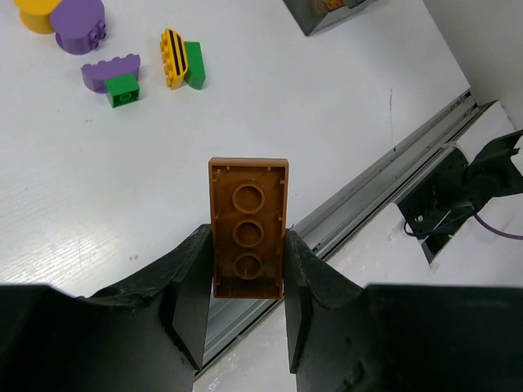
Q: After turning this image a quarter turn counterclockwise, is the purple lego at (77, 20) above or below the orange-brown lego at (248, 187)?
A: Below.
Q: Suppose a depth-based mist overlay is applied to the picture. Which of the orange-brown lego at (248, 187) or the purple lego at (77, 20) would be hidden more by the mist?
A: The purple lego.
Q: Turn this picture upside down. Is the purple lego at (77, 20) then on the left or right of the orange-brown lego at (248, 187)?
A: Right.
